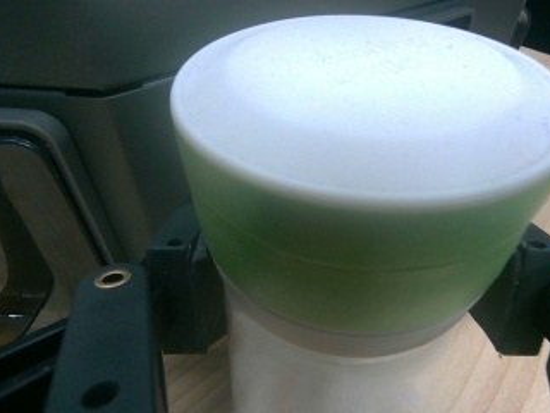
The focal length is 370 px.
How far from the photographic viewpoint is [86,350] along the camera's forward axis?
0.189 ft

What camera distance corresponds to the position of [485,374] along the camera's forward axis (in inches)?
5.95

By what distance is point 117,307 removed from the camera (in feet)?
0.215

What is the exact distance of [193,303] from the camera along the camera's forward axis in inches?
3.14

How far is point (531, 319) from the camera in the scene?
7.5 cm
